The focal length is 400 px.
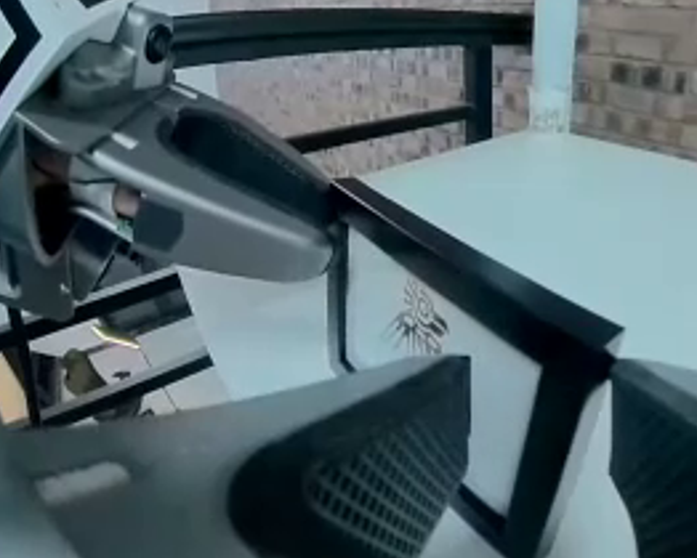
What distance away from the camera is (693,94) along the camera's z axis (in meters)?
0.513

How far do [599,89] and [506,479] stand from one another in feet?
2.921

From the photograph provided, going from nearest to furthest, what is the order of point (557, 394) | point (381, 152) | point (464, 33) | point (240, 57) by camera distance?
point (557, 394), point (240, 57), point (464, 33), point (381, 152)

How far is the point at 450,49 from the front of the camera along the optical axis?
1.074m

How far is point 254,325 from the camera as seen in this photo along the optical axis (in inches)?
11.84

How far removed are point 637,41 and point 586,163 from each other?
42.3 centimetres

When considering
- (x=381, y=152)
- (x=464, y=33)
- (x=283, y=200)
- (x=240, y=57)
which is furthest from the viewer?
(x=381, y=152)

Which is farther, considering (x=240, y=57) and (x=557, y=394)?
(x=240, y=57)

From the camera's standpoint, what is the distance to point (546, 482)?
12.2cm

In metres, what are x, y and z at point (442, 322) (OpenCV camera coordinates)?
(0.031, 0.016, 0.140)

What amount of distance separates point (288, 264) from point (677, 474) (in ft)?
0.477

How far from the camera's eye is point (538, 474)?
123 millimetres

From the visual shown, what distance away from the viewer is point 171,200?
0.490ft

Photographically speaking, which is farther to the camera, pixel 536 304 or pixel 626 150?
pixel 626 150

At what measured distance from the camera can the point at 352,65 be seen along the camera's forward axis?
1.639m

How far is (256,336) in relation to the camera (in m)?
0.291

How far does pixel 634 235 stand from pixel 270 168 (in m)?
0.306

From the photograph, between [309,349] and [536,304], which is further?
[309,349]

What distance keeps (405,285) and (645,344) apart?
16.9 cm

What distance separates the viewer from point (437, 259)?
135 mm

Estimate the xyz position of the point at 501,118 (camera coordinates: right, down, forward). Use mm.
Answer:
(401, -441, 1004)

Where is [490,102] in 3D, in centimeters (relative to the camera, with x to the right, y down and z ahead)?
(30.6, -40.4, 83.2)

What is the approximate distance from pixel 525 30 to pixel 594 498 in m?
0.976
